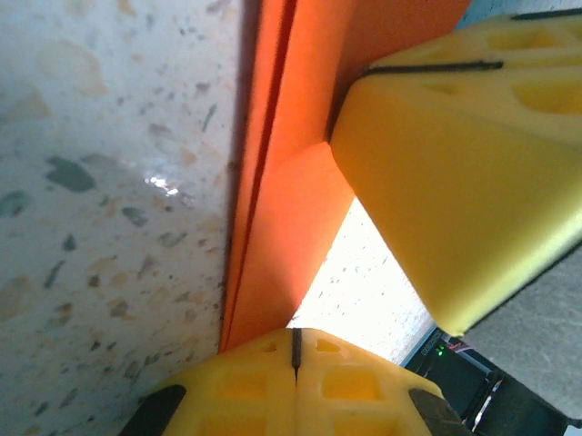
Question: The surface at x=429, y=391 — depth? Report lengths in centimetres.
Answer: Estimated at 6.1 cm.

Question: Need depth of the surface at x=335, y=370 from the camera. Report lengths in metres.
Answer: The camera is 0.069 m from the surface at x=335, y=370.

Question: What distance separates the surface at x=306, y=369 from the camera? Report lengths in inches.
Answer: 2.7 in.

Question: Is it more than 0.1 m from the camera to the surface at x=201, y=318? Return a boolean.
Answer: false

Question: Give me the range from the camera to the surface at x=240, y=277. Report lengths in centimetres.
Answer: Roughly 6.6 cm.

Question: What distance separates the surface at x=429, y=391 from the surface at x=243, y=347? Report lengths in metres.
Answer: Best guess: 0.038 m.

